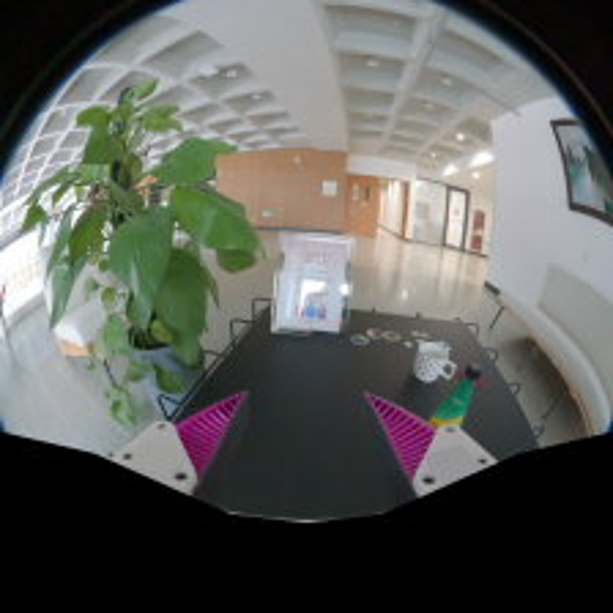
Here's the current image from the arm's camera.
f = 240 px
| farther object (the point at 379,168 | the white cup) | The point at 379,168. |
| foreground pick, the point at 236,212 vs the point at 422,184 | The point at 236,212. |
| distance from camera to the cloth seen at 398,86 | Cloth not visible. |
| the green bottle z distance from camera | 31 cm. |
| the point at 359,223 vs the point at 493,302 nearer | The point at 493,302. |
